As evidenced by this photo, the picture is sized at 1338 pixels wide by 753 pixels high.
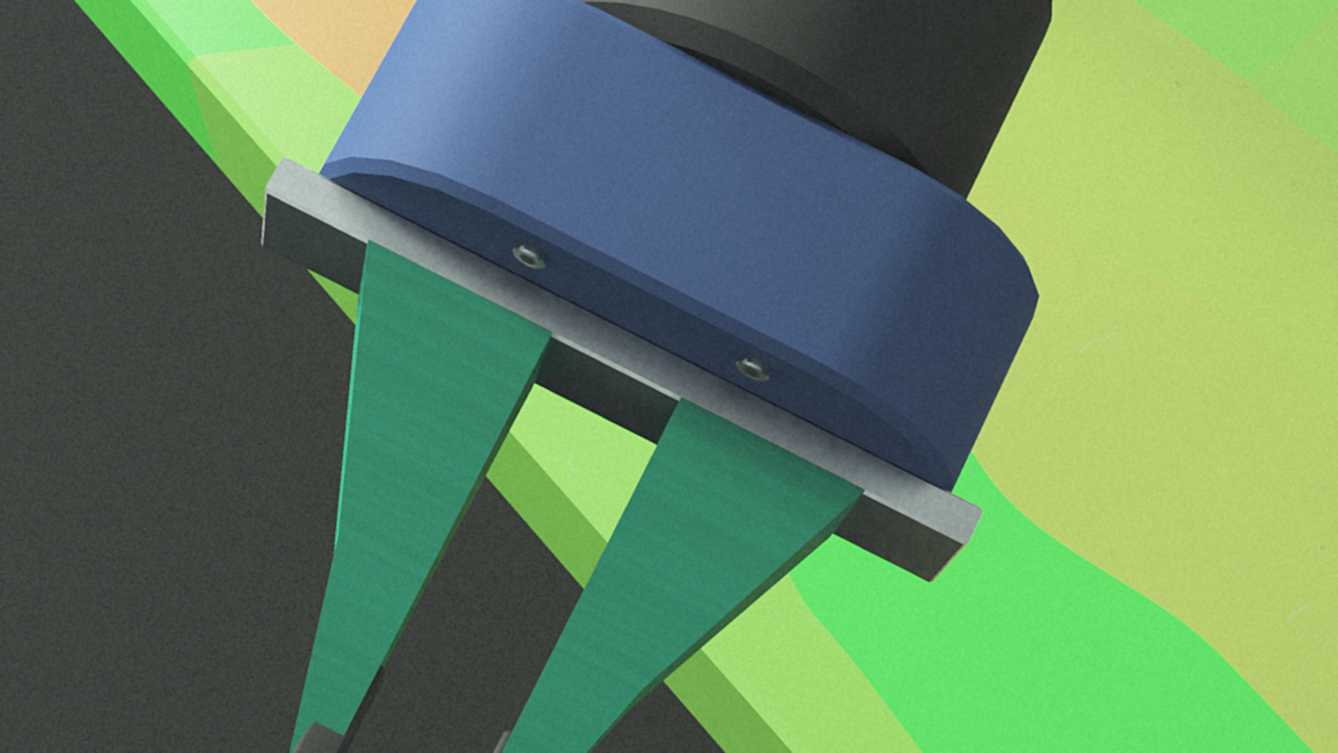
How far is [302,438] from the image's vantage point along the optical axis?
153.2 cm

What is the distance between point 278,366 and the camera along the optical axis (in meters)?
1.559

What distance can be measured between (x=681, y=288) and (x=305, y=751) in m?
0.080

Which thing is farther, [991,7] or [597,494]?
[597,494]

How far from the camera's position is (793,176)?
17.36 inches

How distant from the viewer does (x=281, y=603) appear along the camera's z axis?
1.474 m

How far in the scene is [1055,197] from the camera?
2.254 feet

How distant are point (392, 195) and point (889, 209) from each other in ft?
0.224

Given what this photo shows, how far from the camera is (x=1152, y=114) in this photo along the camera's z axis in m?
0.702

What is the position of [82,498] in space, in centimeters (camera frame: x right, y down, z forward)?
(-27.3, 5.7, 150.9)

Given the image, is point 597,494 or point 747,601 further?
point 597,494

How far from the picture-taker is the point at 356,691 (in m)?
0.435

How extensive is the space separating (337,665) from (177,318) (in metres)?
1.159

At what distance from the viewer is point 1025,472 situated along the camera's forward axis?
0.642m

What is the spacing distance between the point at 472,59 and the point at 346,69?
0.884 feet

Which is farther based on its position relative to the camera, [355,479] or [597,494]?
[597,494]

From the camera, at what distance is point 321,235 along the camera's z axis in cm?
45.4

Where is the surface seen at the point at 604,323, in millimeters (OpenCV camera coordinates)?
(-9, -7, 449)

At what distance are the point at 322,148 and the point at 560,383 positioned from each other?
0.242 metres

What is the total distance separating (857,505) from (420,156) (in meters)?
0.078

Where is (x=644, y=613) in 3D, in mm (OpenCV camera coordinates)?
(-3, 32, 441)
